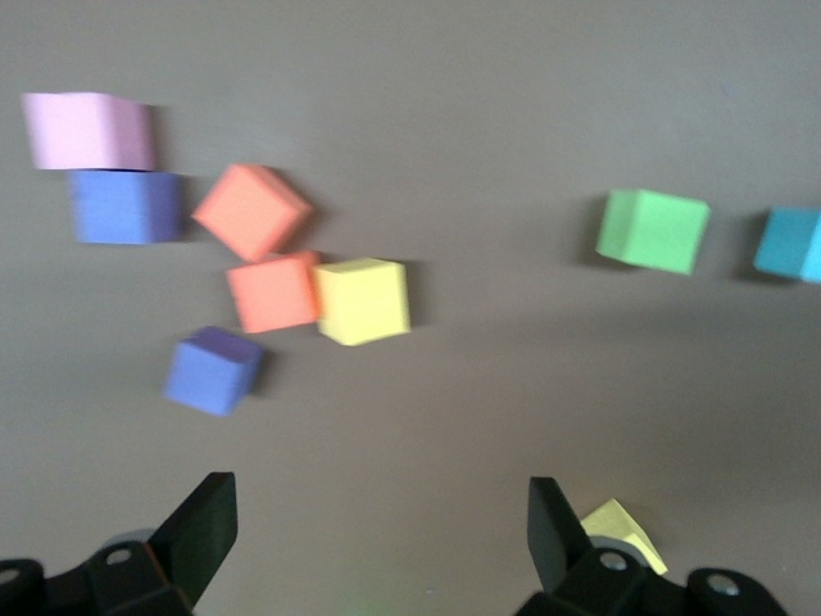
Q1. Please estimate the fingertips' distance from the green block @ (651, 230). Reply in plain English.
A1. I'd put it at 359 mm.

Q2. Which one's closer to the fingers, the orange block @ (275, 291) or the pink block @ (78, 128)? Reply in plain English.
A2. It's the orange block that's closer.

Q3. What's the hand-relative offset to the yellow block @ (363, 291)? Reply in plain English.
A3. 34 mm left, 57 mm up and 269 mm forward to get there.

